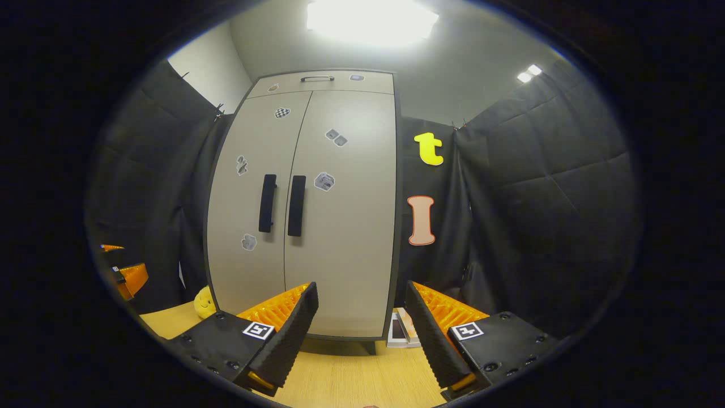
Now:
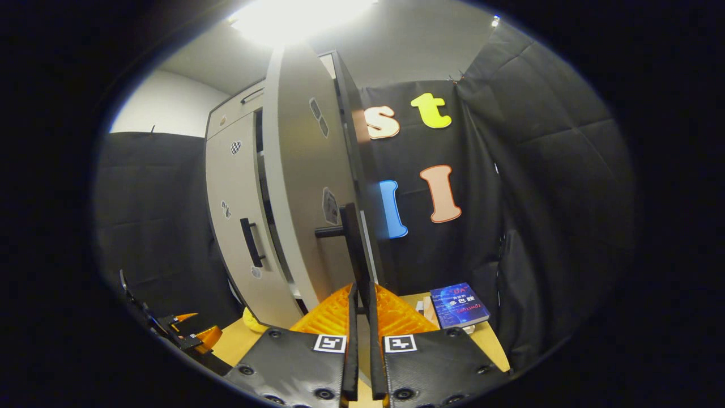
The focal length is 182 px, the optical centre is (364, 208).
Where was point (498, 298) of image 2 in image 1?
hidden
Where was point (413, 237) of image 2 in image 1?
hidden
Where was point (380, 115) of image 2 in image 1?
hidden
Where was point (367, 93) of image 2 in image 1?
hidden
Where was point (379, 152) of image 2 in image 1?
hidden
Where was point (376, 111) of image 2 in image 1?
hidden
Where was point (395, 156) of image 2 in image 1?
hidden
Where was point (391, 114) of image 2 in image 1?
hidden
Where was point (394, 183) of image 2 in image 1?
hidden
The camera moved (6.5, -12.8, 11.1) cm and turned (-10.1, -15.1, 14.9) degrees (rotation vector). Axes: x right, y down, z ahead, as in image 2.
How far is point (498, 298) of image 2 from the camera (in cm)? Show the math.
In image 1: hidden, so can't triangulate
Estimated depth ≈ 32.9 cm
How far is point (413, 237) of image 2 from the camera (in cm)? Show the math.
In image 1: hidden, so can't triangulate
Estimated depth ≈ 42.8 cm
